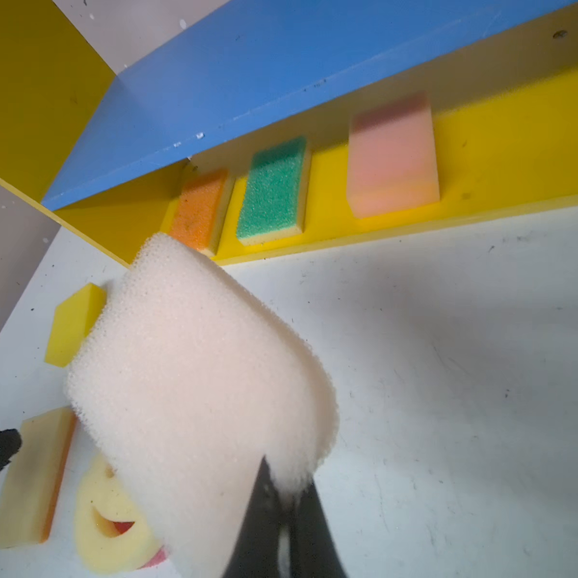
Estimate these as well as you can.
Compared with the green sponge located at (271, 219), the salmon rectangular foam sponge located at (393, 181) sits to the right in the photo.
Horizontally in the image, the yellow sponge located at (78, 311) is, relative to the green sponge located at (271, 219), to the left.
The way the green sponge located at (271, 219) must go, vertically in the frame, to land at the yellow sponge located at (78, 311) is down.
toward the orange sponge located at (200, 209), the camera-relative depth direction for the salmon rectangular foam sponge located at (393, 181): farther
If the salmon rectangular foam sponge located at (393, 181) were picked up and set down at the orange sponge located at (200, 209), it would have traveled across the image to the left.
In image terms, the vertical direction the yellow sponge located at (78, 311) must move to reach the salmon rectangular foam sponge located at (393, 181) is up.
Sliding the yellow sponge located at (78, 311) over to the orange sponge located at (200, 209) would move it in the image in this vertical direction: up.
